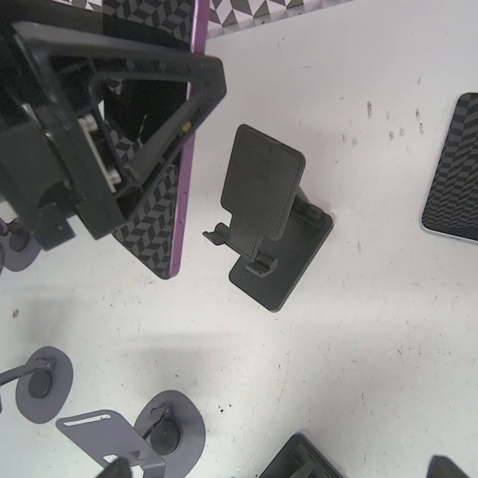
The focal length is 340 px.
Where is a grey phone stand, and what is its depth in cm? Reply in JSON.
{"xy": [161, 422], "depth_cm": 35.4}
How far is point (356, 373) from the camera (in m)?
0.322
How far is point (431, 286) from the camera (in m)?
0.323
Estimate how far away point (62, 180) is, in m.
0.125
